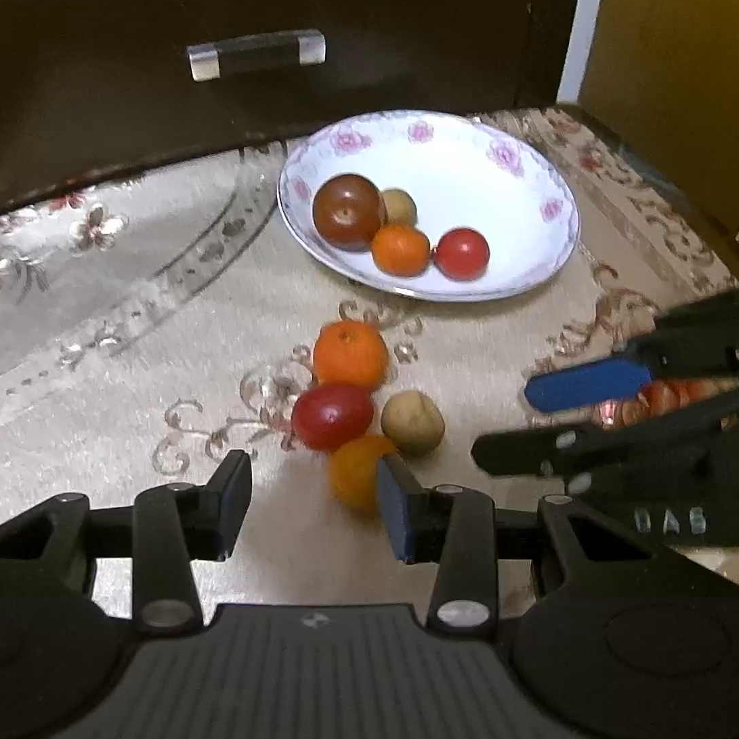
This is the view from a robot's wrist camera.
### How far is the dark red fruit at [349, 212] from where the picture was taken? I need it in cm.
26.2 cm.

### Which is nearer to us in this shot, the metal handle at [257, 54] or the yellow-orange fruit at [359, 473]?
The yellow-orange fruit.

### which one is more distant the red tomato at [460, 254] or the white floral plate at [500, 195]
The white floral plate.

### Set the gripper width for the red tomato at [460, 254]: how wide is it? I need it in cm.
3.1 cm.

